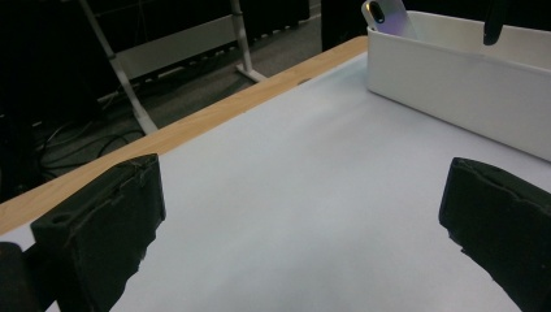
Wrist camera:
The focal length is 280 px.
### The tray @ x=456, y=91 is less than 0.55 m from camera, true? True or false?
true

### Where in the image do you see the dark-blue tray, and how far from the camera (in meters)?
no dark-blue tray in this image

